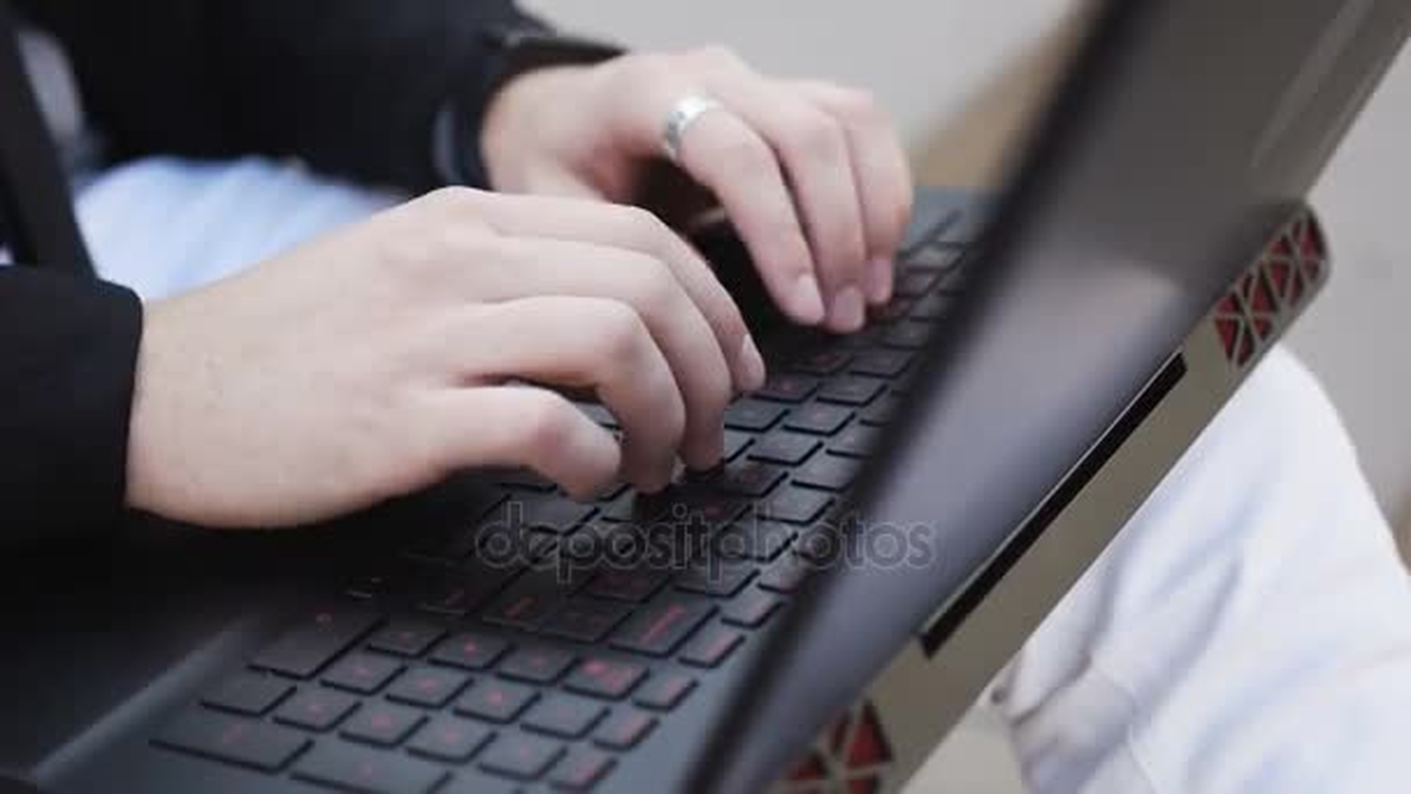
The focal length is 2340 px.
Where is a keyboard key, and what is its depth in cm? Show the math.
Location: (233, 739)
Endpoints: (163, 730), (302, 748)
Span in the image = sqrt((302 - 163)^2 + (748 - 730)^2) = 140 px
True span: about 2.9 cm
Distance from the camera = focal length * true span / span in the image = 2340 * 2.9 / 140 = 48.5 cm
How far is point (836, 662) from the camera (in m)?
0.427
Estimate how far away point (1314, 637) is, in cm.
58.9
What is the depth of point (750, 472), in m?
0.555
